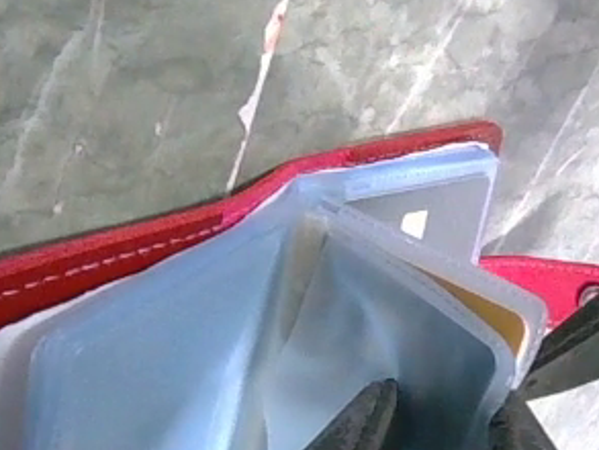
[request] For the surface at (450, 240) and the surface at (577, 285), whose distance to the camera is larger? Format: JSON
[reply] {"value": "surface at (577, 285)"}
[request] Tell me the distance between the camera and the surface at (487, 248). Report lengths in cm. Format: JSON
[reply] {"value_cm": 25.1}
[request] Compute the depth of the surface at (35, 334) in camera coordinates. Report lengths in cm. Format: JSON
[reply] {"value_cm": 12.6}
